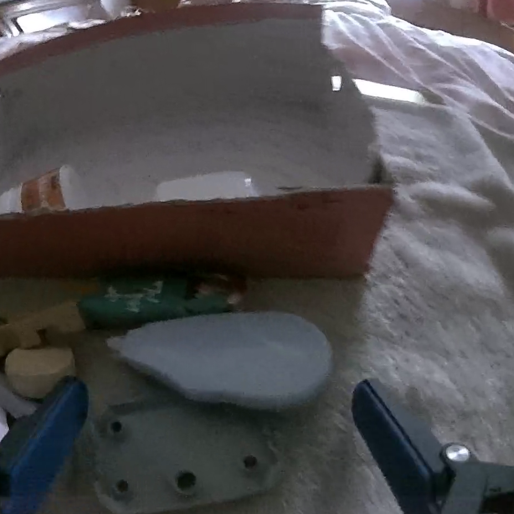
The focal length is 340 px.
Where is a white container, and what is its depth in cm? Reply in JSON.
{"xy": [218, 185], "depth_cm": 15.9}
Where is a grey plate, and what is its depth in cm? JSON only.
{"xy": [163, 455], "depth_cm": 11.3}
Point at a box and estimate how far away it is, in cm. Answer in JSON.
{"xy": [144, 100], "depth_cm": 24.1}
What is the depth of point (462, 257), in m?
0.146
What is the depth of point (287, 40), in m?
0.187
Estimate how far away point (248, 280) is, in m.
0.152
